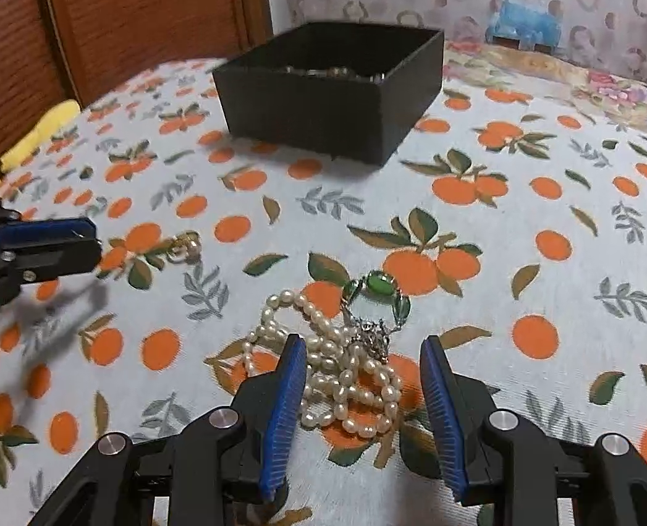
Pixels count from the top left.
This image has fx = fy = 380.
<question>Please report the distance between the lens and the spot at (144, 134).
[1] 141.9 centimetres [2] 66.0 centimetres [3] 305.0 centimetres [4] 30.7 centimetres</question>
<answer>4</answer>
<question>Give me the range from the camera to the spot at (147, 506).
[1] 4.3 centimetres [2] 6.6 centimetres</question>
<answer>2</answer>
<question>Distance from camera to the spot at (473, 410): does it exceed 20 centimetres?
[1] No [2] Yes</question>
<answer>1</answer>
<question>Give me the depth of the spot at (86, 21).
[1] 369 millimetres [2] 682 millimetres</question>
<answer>2</answer>
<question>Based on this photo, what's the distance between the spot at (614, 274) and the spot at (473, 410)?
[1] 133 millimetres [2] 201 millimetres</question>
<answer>1</answer>
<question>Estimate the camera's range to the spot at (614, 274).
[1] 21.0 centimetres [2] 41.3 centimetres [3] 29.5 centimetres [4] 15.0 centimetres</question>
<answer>4</answer>
